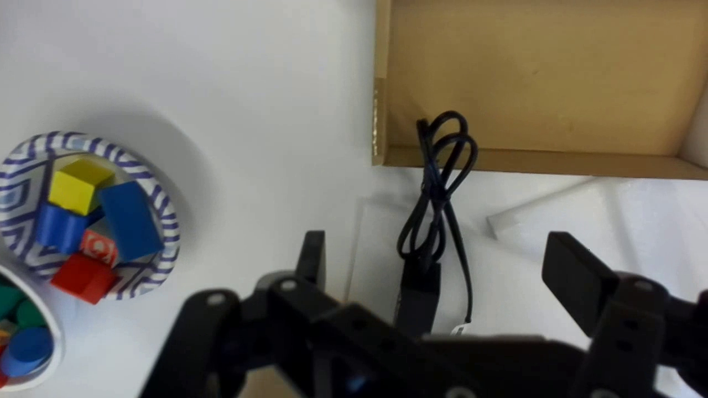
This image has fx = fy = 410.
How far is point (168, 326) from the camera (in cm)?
40.5
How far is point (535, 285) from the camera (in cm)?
34.2
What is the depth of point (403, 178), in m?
0.32
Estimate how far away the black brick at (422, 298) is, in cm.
28.0
